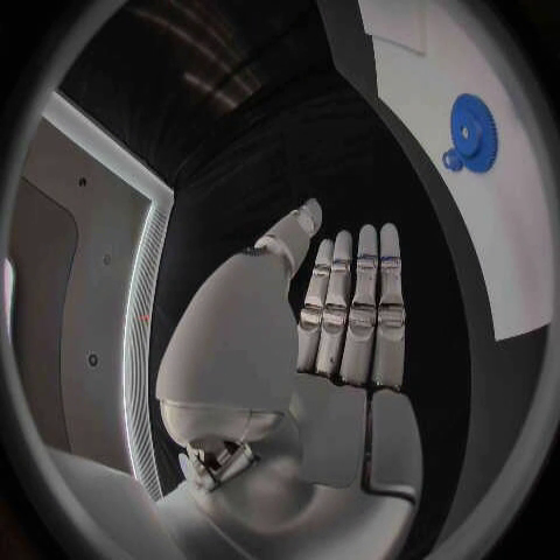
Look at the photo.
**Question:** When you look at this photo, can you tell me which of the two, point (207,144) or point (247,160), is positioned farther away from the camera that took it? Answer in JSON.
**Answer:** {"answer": "point (207,144)"}

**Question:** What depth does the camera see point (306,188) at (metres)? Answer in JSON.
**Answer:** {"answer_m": 0.667}

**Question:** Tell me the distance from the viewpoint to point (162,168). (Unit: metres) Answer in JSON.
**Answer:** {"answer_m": 1.081}

